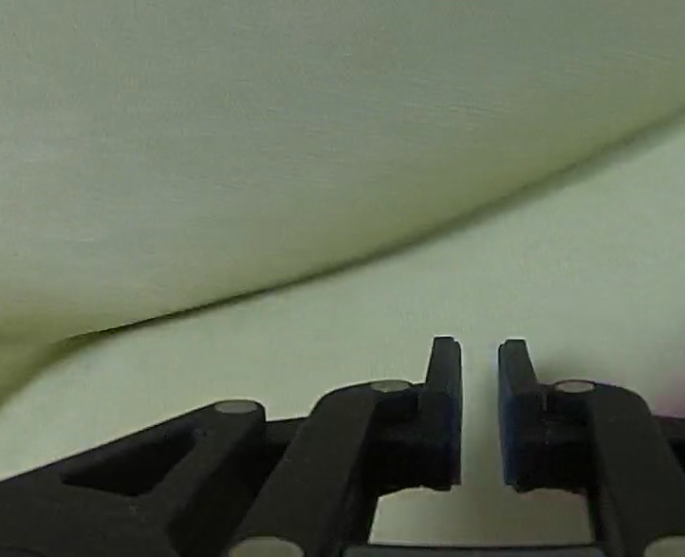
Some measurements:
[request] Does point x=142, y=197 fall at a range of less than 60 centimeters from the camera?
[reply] Yes.
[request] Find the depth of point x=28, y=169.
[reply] Around 23.6 centimeters.
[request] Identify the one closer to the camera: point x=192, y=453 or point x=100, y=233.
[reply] Point x=192, y=453.
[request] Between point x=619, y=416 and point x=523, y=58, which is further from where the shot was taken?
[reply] Point x=523, y=58.
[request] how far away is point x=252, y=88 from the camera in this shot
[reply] Around 20.6 centimeters.
